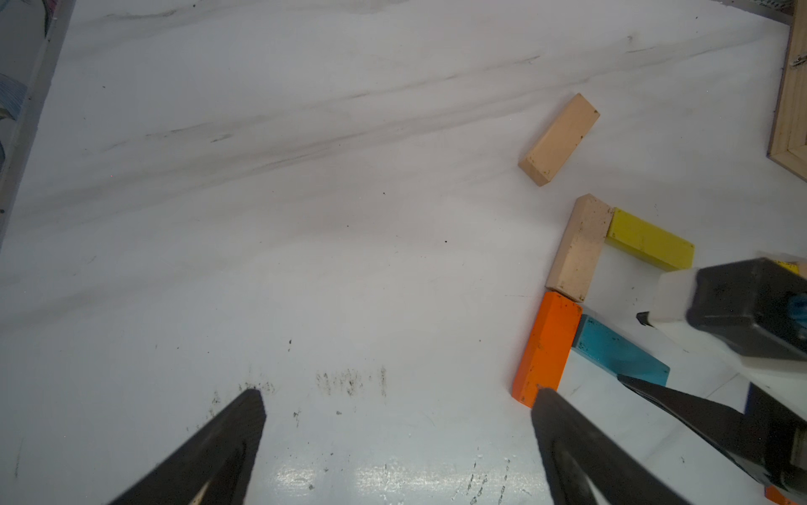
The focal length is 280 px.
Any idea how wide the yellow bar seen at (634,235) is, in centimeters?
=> About 3.2 centimeters.
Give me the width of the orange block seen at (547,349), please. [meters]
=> 0.033 meters or so.
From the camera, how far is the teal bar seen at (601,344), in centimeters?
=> Approximately 23.6 centimeters.
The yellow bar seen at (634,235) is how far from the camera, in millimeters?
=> 255 millimeters or so.
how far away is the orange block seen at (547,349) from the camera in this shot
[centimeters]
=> It's roughly 22.8 centimeters from the lens.
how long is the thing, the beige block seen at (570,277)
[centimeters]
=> It's about 8.8 centimeters long.
